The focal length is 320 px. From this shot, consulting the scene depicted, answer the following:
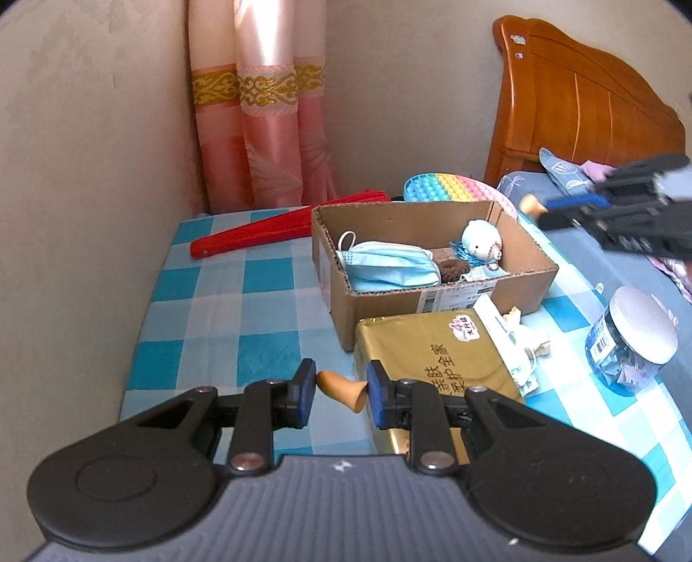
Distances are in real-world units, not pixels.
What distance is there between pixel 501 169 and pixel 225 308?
1048 mm

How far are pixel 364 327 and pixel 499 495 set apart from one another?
0.567ft

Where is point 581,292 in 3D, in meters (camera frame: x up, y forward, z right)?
(-0.005, 0.337, 0.311)

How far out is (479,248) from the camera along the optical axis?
1.102 ft

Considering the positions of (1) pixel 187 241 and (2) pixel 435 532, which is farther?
(1) pixel 187 241

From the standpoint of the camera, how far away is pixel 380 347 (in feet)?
0.659

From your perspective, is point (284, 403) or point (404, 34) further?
point (404, 34)

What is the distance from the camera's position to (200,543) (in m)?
0.035

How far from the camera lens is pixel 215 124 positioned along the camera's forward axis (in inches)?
18.16

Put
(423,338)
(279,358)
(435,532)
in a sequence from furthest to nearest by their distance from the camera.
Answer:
(279,358) > (423,338) > (435,532)

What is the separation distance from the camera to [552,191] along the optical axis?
2.835 feet

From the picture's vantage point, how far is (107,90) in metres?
0.189

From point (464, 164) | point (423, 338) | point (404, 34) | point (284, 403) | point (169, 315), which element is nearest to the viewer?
point (284, 403)

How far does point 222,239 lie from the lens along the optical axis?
1.223 feet

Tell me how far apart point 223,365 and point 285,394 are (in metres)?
0.176

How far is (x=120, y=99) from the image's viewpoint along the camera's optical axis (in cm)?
21.7

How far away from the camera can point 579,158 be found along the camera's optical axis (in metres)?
0.954

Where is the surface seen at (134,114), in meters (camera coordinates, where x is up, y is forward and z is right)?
(0.185, 0.253, -0.221)

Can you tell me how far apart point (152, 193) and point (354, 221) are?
24.2cm

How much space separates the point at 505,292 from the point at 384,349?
5.52 inches

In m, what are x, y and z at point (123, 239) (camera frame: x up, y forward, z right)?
(0.047, 0.252, -0.207)

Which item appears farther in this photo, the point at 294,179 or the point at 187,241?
the point at 294,179

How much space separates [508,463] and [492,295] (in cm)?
23.3
